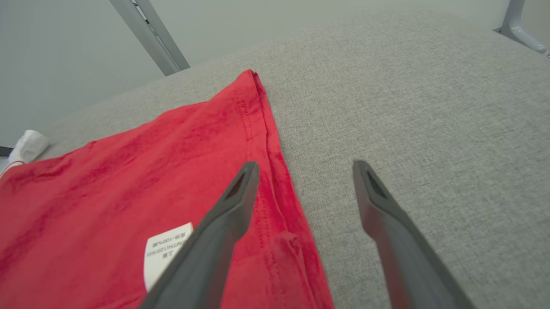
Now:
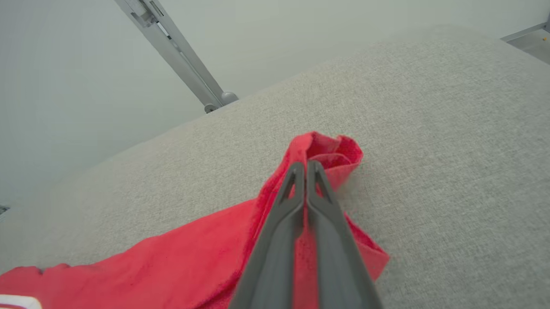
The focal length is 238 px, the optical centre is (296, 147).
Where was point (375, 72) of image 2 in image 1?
[339, 31]
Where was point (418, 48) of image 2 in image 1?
[381, 14]
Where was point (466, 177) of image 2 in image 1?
[415, 103]
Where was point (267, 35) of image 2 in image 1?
[240, 12]
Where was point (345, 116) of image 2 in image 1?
[307, 64]
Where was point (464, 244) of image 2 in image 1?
[409, 154]
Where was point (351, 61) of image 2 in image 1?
[318, 26]
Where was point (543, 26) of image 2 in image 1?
[498, 30]
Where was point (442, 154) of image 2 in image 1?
[394, 87]
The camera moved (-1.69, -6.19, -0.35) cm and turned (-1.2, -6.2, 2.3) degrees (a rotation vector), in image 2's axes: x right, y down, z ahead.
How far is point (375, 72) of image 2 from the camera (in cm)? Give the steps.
Match in image 1: (339, 31)
Lens distortion: small
With the camera's turn undone = (339, 31) rotated by (1.2, 6.2, -2.3) degrees = (362, 20)
Parallax in y = 20 − 72 = -52 px
Pixels from centre = 20 − 147 = -127 px
Depth = (focal length × move down − pixels from centre × move ahead) ÷ parallax = (238 × (-6.19) − (-127) × (-0.35)) ÷ (-52) = (-1473.22 − 44.45) ÷ (-52) = -1517.67 ÷ (-52) = 29.2 cm
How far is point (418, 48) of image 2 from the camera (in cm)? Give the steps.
Match in image 1: (381, 14)
Lens distortion: small
With the camera's turn undone = (381, 14) rotated by (1.2, 6.2, -2.3) degrees = (407, -3)
Parallax in y = -3 − 48 = -51 px
Pixels from centre = -3 − 147 = -150 px
Depth = (focal length × move down − pixels from centre × move ahead) ÷ parallax = (238 × (-6.19) − (-150) × (-0.35)) ÷ (-51) = (-1473.22 − 52.5) ÷ (-51) = -1525.72 ÷ (-51) = 29.9 cm
